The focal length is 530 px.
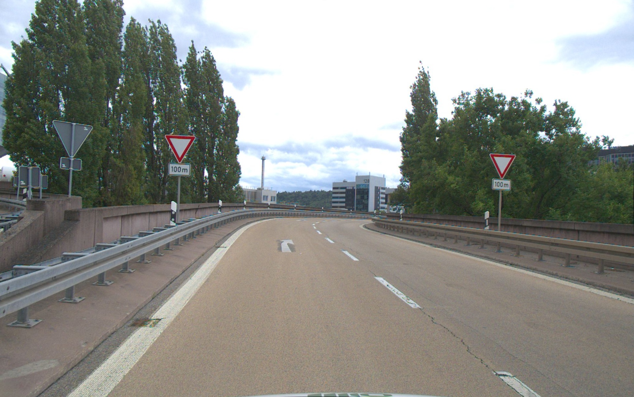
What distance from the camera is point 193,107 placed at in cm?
5880

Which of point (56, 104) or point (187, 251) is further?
point (56, 104)

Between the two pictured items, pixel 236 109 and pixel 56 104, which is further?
pixel 236 109

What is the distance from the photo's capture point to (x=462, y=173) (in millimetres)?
29147

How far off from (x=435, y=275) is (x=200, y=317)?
227 inches

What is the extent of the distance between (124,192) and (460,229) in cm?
3030

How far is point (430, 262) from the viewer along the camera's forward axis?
13447 millimetres

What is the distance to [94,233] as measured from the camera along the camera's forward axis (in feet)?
34.0

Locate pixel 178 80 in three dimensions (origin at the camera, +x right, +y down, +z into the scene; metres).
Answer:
(-13.73, -10.47, 51.11)

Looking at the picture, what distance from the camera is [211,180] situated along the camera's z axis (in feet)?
197

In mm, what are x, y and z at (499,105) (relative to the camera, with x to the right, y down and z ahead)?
(9676, -4645, 29086)

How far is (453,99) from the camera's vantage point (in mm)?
31906

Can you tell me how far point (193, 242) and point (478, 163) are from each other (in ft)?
53.3

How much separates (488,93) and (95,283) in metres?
25.3

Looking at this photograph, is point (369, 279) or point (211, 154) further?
point (211, 154)

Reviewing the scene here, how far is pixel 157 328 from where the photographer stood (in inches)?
246

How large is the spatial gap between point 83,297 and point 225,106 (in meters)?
53.2

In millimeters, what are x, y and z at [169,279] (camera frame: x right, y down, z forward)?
(-2651, 1389, 9252)

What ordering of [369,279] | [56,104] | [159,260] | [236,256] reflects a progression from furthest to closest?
[56,104] → [236,256] → [159,260] → [369,279]

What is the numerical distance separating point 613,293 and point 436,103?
160 ft

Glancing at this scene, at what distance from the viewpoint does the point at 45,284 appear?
542 cm

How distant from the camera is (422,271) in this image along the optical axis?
459 inches

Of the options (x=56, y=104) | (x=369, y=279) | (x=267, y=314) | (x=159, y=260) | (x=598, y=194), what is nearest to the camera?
(x=267, y=314)
